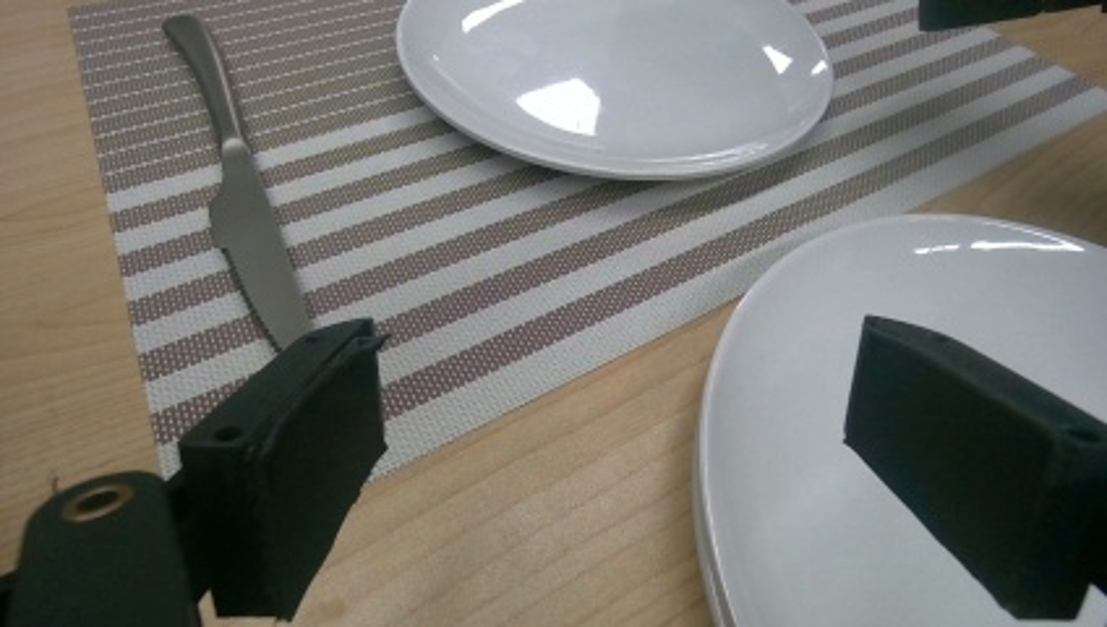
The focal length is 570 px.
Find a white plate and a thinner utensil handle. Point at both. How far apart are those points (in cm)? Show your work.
White plate: at (609, 87), depth ≈ 26.1 cm
Thinner utensil handle: at (186, 32), depth ≈ 26.2 cm
Difference across the image ≈ 19.9 cm
Depth difference = 26.2 - 26.1 = 0.1 cm
Distance = √(difference across the image² + depth difference²) = √(19.9² + 0.1²) = 19.9 cm
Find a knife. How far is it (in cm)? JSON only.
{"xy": [246, 239], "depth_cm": 19.4}
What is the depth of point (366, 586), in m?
0.139
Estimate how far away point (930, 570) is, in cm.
14.4
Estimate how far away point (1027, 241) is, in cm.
19.2
